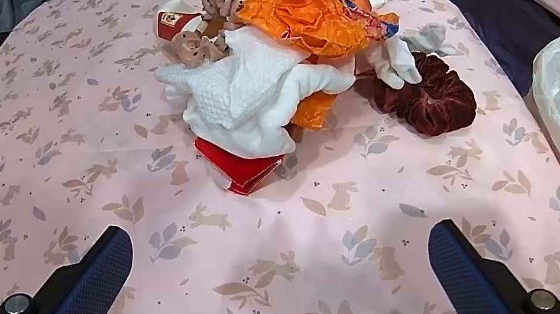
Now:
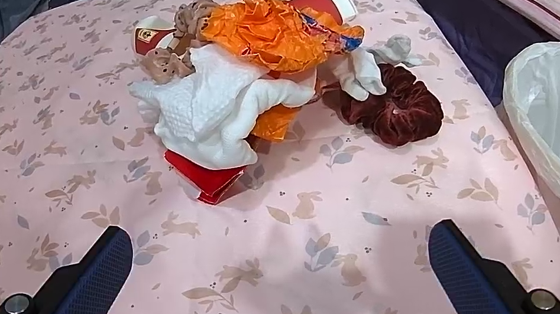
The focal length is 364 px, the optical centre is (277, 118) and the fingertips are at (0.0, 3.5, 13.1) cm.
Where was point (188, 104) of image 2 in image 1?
[224, 89]
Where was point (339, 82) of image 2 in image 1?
[374, 69]
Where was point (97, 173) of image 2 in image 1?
[118, 162]
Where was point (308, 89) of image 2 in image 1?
[349, 75]
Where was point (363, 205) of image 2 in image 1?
[400, 196]
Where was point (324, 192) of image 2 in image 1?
[359, 183]
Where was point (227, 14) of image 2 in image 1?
out of view
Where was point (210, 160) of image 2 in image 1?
[245, 148]
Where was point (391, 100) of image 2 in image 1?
[424, 90]
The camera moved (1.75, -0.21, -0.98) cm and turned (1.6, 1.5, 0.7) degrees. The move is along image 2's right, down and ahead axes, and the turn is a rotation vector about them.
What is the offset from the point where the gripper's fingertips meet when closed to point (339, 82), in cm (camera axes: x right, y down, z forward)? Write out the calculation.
In image 1: (374, 69)
Lens distortion: too large to triangulate
Depth: about 29.5 cm
Right of the camera = (x - centre x) * depth / focal length = (339 - 277) * 29.5 / 364 = 5.0 cm
Down from the camera = (y - centre y) * depth / focal length = (82 - 118) * 29.5 / 364 = -2.9 cm
Offset = (right, down, depth) - fingertips = (5.0, -2.9, 29.5) - (0.0, 3.5, 13.1) = (5.0, -6.4, 16.4) cm
Would closing now pinch that exact spot? no
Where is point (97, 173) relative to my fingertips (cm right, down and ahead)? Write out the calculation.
In image 1: (118, 162)
Lens distortion: too large to triangulate
Depth: about 28.0 cm
Right of the camera: about -15.3 cm
Down from the camera: about 4.6 cm
Offset = (right, down, depth) - fingertips = (-15.3, 4.6, 28.0) - (0.0, 3.5, 13.1) = (-15.3, 1.1, 14.9) cm
Would closing now pinch that exact spot? no
